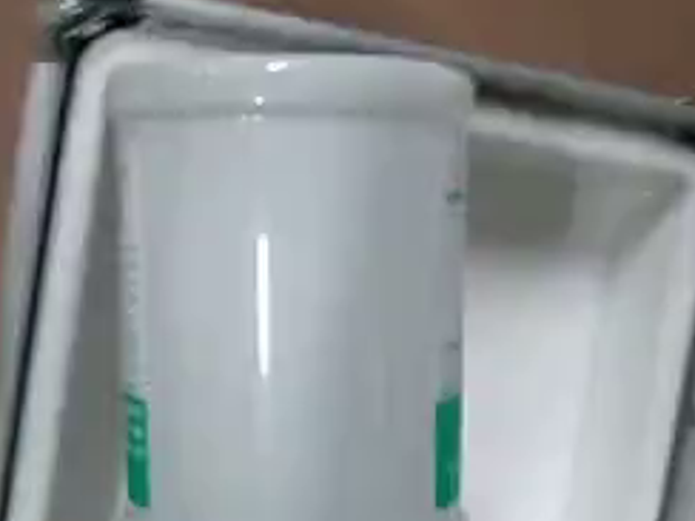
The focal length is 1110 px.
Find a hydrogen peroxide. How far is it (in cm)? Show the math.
Pixel: (289, 348)
Endpoints: (123, 454), (460, 454)
Span in pixels = 460 - 123 = 337 px
True span: about 4.1 cm
Distance = focal length * true span / span in pixels = 1110 * 4.1 / 337 = 13.5 cm
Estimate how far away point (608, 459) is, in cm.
26.9
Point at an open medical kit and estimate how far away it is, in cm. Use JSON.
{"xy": [588, 380], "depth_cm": 28.1}
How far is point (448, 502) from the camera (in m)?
0.14
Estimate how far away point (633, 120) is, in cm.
24.5
